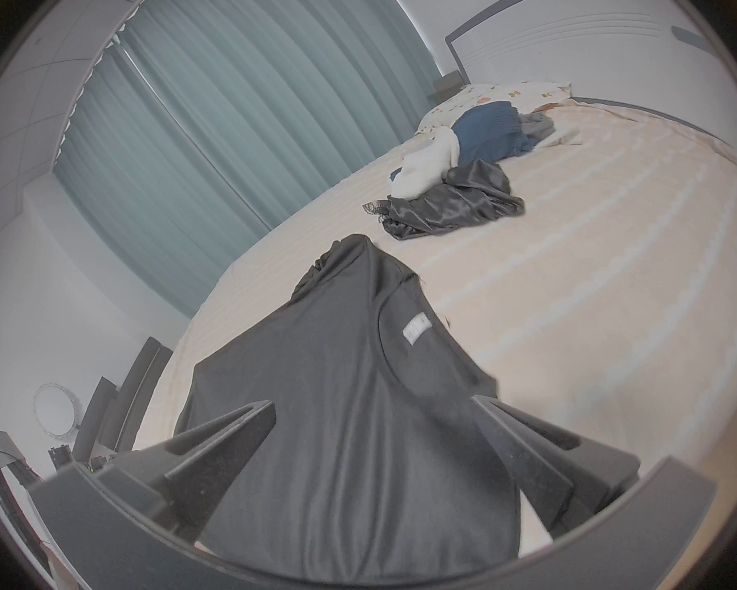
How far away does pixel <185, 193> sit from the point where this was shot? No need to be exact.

131 cm.

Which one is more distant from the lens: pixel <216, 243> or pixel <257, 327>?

Pixel <216, 243>.

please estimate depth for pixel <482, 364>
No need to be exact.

17 cm.

